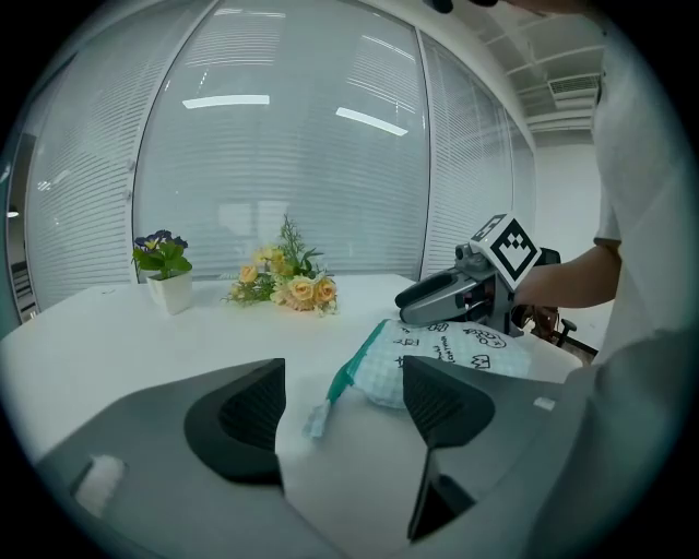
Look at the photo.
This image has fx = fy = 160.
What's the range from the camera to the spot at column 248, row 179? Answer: That's 39.5 cm.
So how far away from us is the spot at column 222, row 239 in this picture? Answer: Looks like 41.3 cm.
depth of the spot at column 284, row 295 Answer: About 29.2 cm from the camera.
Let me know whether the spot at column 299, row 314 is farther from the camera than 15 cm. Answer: Yes.
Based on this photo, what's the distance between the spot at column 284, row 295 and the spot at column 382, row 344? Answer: Around 19.9 cm.
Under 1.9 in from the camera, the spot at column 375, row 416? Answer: No.
